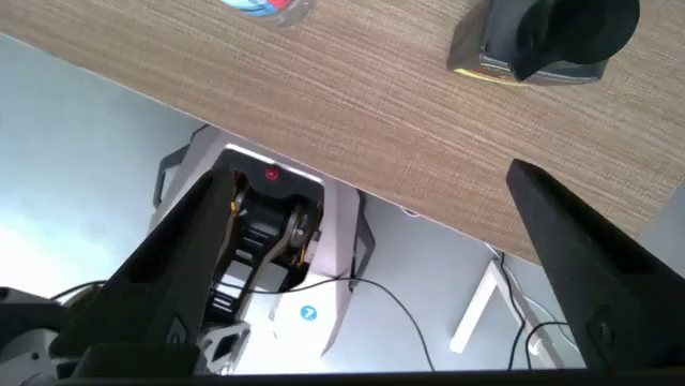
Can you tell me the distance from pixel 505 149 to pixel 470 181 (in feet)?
0.12

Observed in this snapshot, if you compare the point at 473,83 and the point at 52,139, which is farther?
the point at 52,139

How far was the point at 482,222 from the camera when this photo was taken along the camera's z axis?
0.978 ft

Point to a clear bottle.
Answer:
[268,6]

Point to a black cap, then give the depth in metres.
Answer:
(546, 43), 0.144 metres

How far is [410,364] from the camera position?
1134 millimetres

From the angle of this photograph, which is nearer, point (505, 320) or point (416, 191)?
point (416, 191)

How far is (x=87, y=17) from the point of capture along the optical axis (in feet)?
0.93

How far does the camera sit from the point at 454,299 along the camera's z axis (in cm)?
106.5

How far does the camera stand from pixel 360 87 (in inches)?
10.89

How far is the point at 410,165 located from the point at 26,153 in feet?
4.42

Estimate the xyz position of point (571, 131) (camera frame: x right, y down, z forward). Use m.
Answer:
(0.178, -0.047, 0.269)

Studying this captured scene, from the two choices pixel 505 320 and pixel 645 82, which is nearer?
pixel 645 82

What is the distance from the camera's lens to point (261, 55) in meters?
0.28

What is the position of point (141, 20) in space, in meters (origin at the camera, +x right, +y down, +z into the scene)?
(-0.163, -0.139, 0.281)

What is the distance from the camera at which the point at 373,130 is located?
0.934ft

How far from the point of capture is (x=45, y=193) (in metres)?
1.13

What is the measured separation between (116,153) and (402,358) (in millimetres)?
1119
